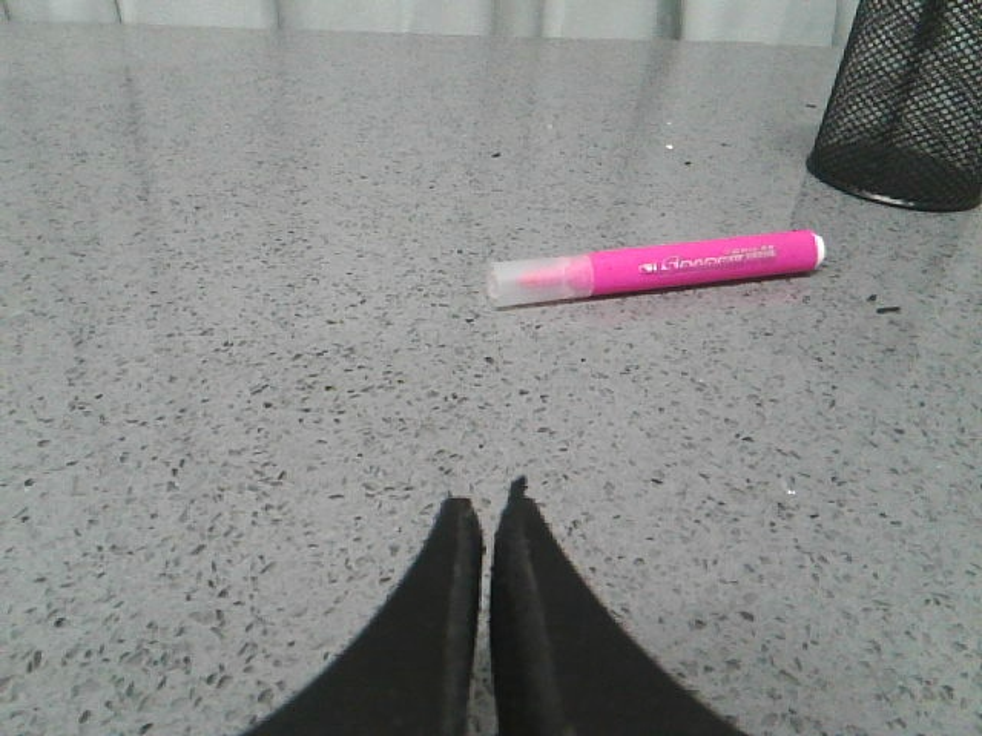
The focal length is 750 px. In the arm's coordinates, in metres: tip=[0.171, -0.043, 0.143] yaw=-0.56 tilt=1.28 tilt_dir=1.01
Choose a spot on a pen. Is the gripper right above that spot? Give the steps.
Pen: pixel (660, 269)
Where the gripper would land: (477, 704)
Error right in the image ~ 0.061 m
Error up in the image ~ 0.154 m
Image right, in the arm's axes = (cos(yaw), sin(yaw)) = (cos(-0.56), sin(-0.56)) = (0.847, -0.531)
Image up, in the arm's axes = (-sin(yaw), cos(yaw)) = (0.531, 0.847)
Move = error right * image right + error up * image up = 0.061 * (0.847, -0.531) + 0.154 * (0.531, 0.847) = (0.133, 0.098) m
Target = tip + move = (0.171, -0.043) + (0.133, 0.098) = (0.304, 0.055) m
Length of the move = sqrt(0.133**2 + 0.098**2) = 0.165 m
Lined up (within 0.02 m)? 0.165 >= 0.02, so no
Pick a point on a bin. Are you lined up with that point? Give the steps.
Bin: pixel (906, 108)
Where the gripper would land: (477, 704)
Error right in the image ~ 0.182 m
Error up in the image ~ 0.252 m
Image right, in the arm's axes = (cos(yaw), sin(yaw)) = (cos(-0.56), sin(-0.56)) = (0.847, -0.531)
Image up, in the arm's axes = (-sin(yaw), cos(yaw)) = (0.531, 0.847)
Move = error right * image right + error up * image up = 0.182 * (0.847, -0.531) + 0.252 * (0.531, 0.847) = (0.288, 0.117) m
Target = tip + move = (0.171, -0.043) + (0.288, 0.117) = (0.459, 0.074) m
Length of the move = sqrt(0.288**2 + 0.117**2) = 0.311 m
Lined up (within 0.02 m)? 0.311 >= 0.02, so no
